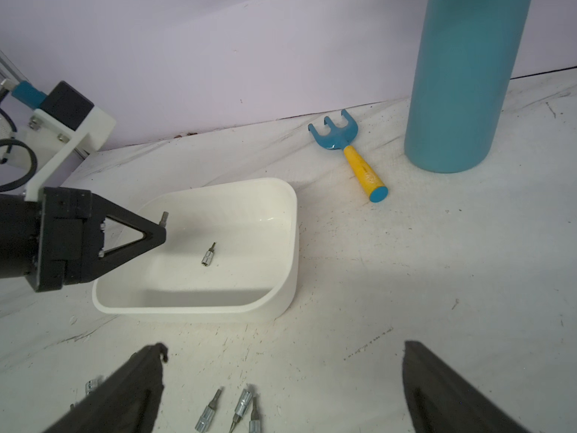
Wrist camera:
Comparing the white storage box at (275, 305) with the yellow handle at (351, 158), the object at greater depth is the yellow handle.
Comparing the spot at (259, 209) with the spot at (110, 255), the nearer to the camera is the spot at (110, 255).
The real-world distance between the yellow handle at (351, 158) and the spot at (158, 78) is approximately 43.9 centimetres.
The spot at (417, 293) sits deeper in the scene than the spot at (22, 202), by 8.4 centimetres.
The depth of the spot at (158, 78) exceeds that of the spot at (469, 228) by 23.1 centimetres.
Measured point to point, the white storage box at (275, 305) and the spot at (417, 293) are 14.3 centimetres apart.
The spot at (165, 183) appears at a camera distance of 50.5 centimetres.
